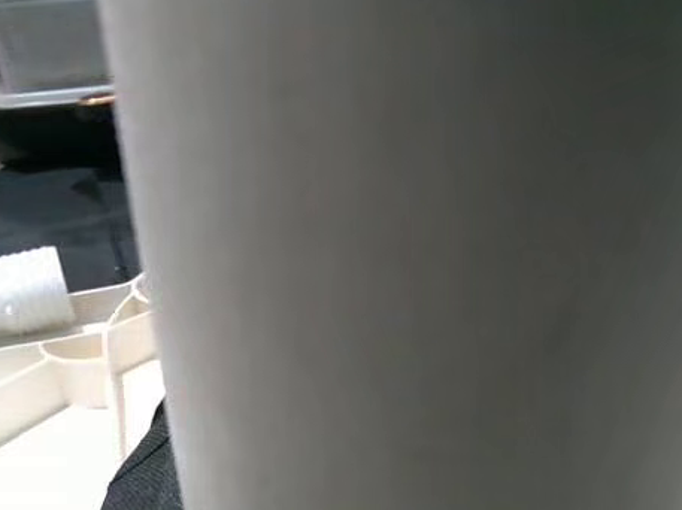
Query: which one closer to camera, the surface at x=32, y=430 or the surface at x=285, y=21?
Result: The surface at x=285, y=21.
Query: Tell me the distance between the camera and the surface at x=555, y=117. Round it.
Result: 4 cm.
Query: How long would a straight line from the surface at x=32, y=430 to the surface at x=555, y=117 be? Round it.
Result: 33 cm.
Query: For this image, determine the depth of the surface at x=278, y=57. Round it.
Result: 4 cm.
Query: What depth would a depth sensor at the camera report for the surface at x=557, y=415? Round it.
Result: 5 cm.
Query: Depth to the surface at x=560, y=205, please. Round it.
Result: 4 cm.
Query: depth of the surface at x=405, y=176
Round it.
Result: 4 cm.
